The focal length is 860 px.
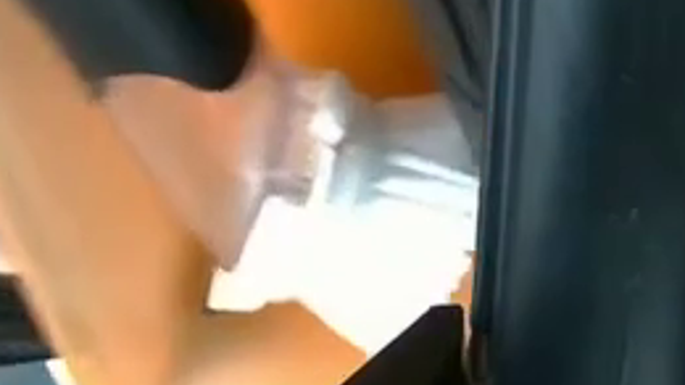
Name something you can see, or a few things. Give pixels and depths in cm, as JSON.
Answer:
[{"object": "brush", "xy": [659, 119], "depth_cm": 6.7}]

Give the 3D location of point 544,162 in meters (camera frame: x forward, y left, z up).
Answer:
(0.072, -0.017, 0.003)

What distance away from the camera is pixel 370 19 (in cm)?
19.5

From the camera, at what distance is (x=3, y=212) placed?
0.171m

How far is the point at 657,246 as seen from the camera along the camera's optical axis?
69 millimetres

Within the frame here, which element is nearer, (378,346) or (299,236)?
(299,236)

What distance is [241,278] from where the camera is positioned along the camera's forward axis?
0.194 metres

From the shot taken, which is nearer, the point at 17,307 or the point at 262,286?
the point at 262,286

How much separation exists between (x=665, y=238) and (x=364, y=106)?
104 mm

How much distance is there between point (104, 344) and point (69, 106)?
0.058 m

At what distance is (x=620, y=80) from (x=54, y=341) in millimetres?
152

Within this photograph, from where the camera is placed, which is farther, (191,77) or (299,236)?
(299,236)

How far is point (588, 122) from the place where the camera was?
0.069 m

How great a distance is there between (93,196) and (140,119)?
0.032 meters

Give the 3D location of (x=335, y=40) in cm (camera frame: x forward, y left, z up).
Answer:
(19.9, 0.1, 3.4)

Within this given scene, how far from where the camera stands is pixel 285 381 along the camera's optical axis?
222 millimetres

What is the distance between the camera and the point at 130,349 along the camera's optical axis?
0.207 m

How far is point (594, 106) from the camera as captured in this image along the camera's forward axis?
2.68 inches
